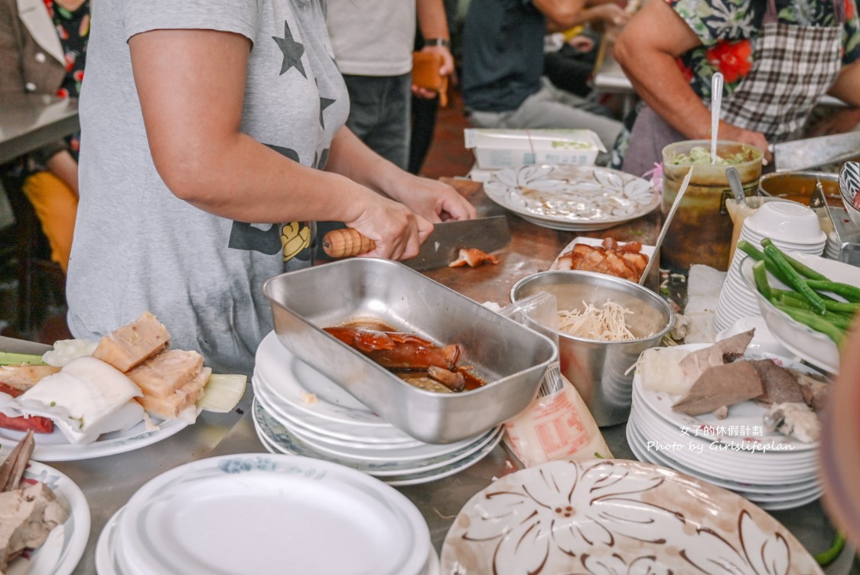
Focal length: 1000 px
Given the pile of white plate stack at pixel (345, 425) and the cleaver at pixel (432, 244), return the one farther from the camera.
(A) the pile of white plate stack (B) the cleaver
B
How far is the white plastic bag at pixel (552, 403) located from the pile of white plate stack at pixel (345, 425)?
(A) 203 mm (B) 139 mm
A
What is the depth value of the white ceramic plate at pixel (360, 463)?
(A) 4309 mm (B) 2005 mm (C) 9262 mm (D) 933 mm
D
